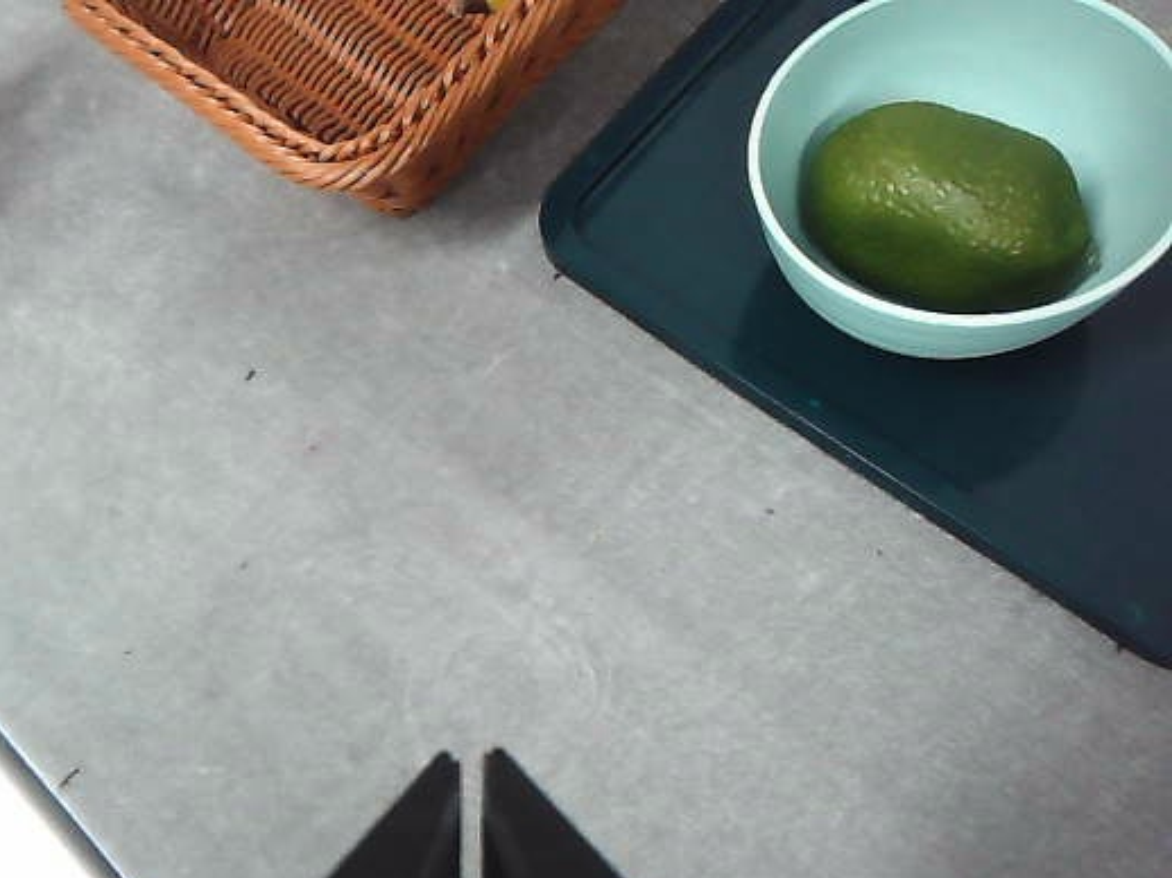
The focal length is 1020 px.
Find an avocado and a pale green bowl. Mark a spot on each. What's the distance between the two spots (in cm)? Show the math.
Avocado: at (946, 204), depth ~ 29.0 cm
Pale green bowl: at (856, 297), depth ~ 28.2 cm
Difference in the image plane ~ 4.0 cm
Depth difference = 29.0 - 28.2 = 0.8 cm
Distance = sqrt(difference in the image plane**2 + depth difference**2) = sqrt(4.0**2 + 0.8**2) = 4.1 cm
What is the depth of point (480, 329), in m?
0.370
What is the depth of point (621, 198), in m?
0.374
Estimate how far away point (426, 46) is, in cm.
41.1
